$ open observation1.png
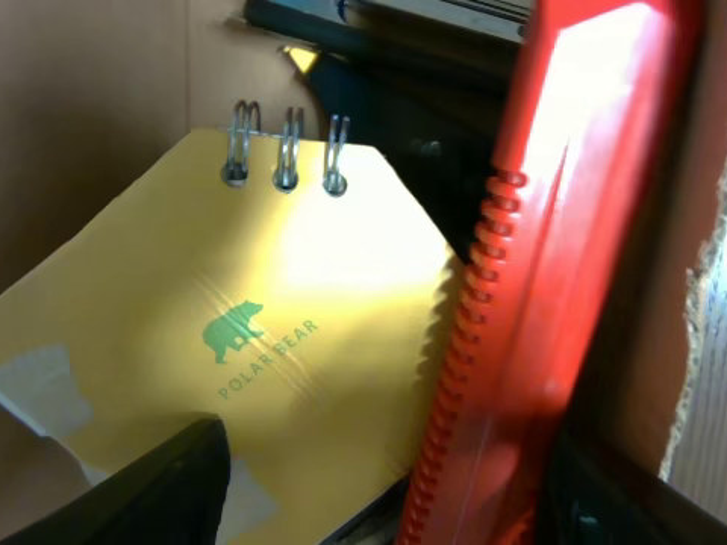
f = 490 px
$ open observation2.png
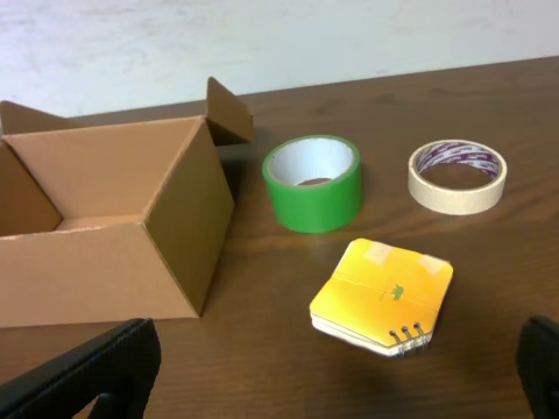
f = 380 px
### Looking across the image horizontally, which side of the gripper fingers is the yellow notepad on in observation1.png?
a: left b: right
a: left

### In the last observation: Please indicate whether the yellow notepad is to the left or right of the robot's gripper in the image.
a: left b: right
b: right

